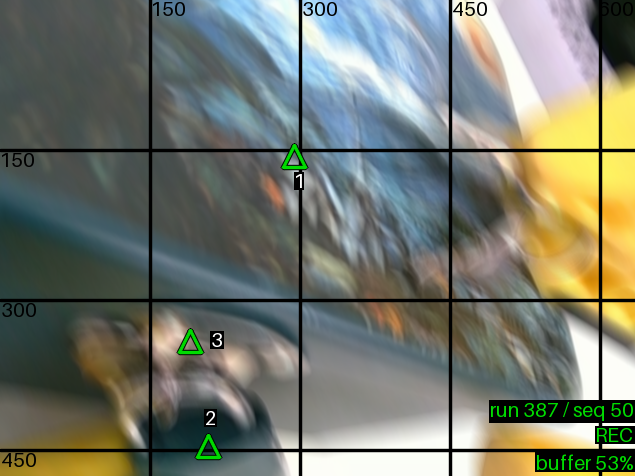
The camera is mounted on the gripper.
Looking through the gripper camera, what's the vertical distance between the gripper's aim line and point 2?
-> Up 0.5 inches.
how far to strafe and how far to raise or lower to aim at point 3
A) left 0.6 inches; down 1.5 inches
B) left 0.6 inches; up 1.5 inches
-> B) left 0.6 inches; up 1.5 inches
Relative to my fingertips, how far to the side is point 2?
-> Left 0.7 inches.
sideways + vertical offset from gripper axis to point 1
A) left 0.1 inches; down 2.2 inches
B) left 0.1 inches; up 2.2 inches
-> B) left 0.1 inches; up 2.2 inches
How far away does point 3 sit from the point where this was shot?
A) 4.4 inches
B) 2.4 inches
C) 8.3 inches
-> B) 2.4 inches
